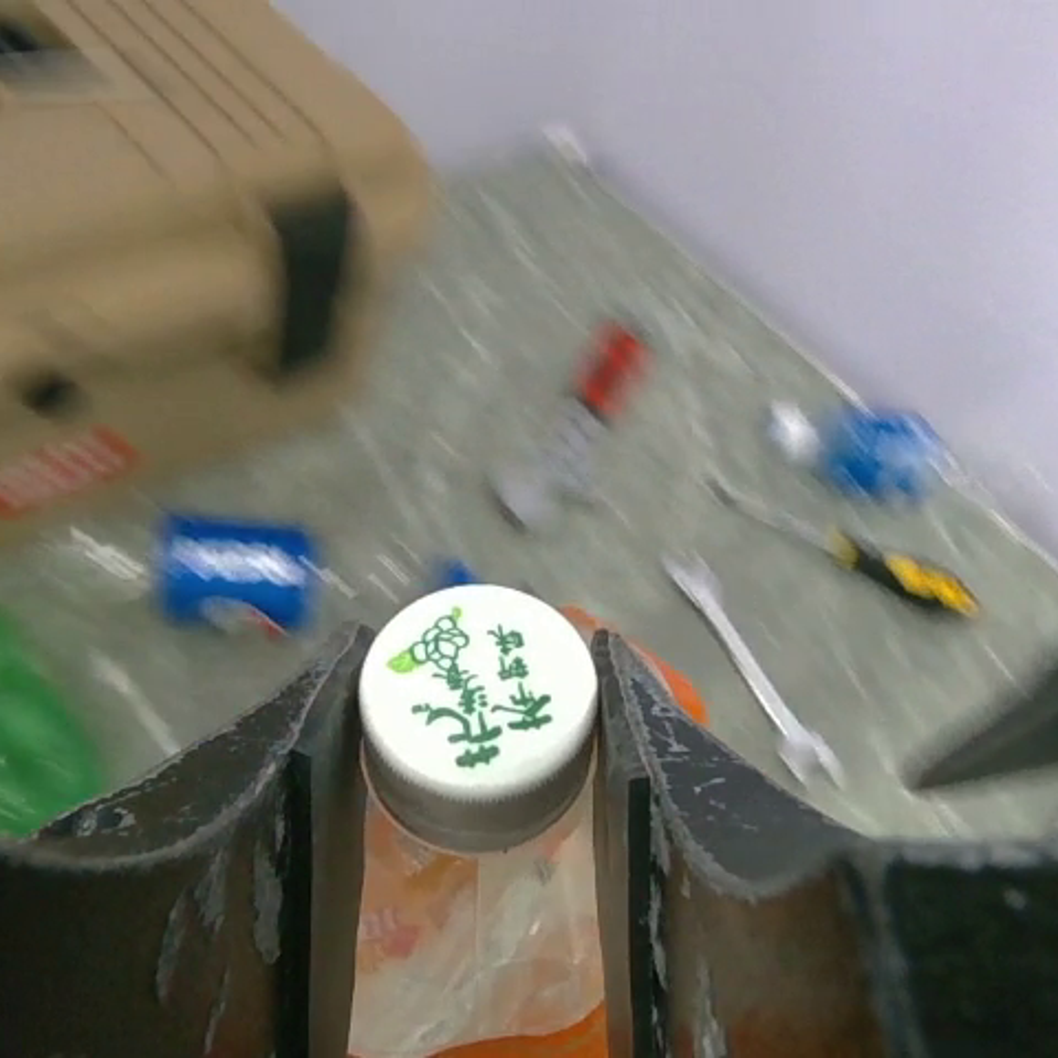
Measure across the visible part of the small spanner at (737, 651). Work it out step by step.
True span ~ 16.6 cm
Edges: (673, 555), (816, 770)
Apparent span = sqrt((816 - 673)**2 + (770 - 555)**2) = 258 px
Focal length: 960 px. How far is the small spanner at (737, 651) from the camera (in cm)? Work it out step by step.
Distance from the camera = focal length * true span / apparent span = 960 * 16.6 / 258 = 61.8 cm
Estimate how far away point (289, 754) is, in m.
0.089
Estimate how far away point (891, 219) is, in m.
0.771
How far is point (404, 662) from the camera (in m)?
0.116
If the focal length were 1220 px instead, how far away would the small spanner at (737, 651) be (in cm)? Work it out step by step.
Distance from the camera = focal length * true span / apparent span = 1220 * 16.6 / 258 = 78.5 cm
